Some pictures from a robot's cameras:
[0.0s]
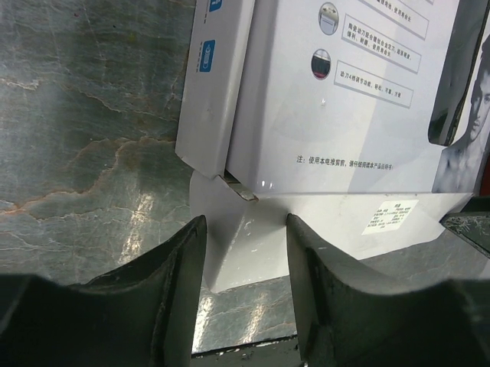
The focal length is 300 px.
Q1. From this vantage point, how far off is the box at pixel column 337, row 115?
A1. 153mm.

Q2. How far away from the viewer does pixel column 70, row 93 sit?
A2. Depth: 154mm.

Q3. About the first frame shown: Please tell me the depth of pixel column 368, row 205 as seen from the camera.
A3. It's about 188mm away.

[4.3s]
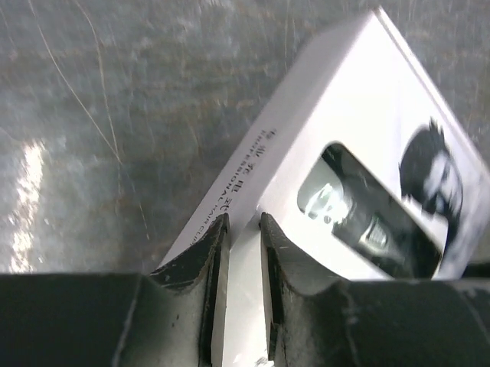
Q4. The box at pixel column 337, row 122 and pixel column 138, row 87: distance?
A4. I get 114mm.

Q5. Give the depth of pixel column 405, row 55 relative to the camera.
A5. Approximately 174mm.

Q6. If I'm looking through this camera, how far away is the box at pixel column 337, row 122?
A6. Close to 160mm.

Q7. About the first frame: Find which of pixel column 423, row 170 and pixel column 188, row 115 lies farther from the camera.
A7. The farther one is pixel column 423, row 170.

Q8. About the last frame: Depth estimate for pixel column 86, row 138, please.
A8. Approximately 164mm.

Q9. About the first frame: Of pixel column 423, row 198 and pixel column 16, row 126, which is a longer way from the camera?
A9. I'd go with pixel column 423, row 198.

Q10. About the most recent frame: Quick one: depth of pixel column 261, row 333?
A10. Around 159mm.

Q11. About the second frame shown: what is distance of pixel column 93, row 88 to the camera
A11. Roughly 161mm.

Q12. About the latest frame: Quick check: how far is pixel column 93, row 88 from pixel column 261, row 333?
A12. ~160mm

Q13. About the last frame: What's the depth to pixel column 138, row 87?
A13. Depth: 172mm.

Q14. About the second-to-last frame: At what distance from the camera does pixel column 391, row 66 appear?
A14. About 170mm.

